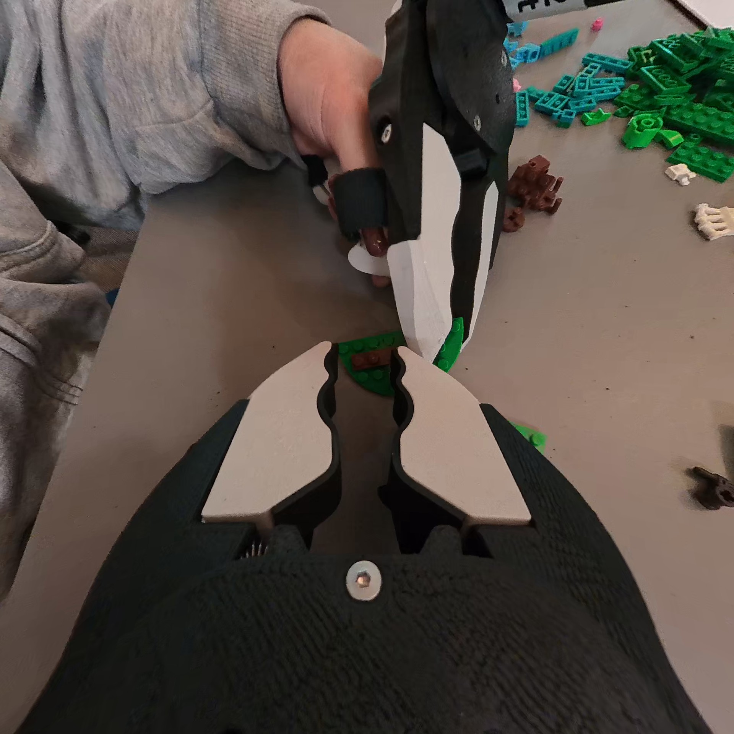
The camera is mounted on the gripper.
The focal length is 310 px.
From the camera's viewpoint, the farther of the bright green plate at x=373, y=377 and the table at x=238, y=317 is the table.
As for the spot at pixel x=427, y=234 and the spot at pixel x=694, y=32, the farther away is the spot at pixel x=694, y=32.
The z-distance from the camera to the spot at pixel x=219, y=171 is 24 cm.
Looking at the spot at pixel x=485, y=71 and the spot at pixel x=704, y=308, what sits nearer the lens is the spot at pixel x=485, y=71.
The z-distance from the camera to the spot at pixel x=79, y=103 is 19 cm.
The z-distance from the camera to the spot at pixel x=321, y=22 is 16 cm.
